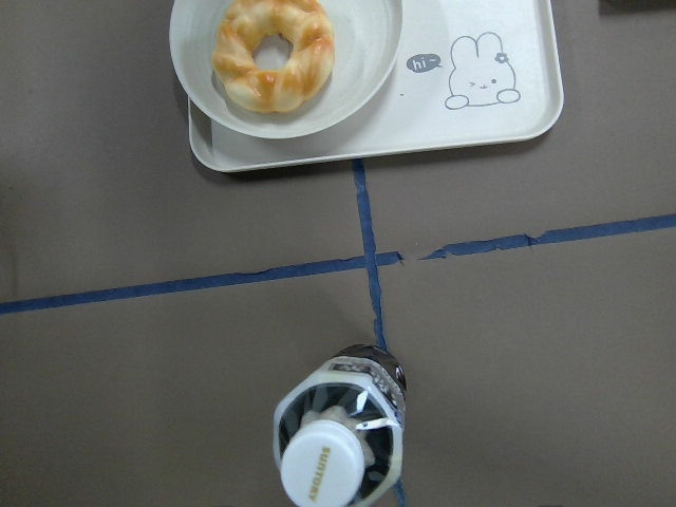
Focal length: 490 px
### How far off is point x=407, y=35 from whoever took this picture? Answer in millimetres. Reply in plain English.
Point x=407, y=35 is at a depth of 418 millimetres.

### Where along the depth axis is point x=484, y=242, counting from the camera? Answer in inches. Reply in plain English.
The z-distance from the camera to point x=484, y=242 is 15.4 inches.

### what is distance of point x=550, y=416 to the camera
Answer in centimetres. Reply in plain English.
From the lens, point x=550, y=416 is about 37.1 centimetres away.

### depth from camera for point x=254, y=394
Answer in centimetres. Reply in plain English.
In camera coordinates, point x=254, y=394 has a depth of 40.2 centimetres.

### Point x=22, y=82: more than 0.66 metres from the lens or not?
Nope

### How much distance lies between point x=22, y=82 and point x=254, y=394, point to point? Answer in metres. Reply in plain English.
Point x=254, y=394 lies at a distance from point x=22, y=82 of about 0.369 metres.

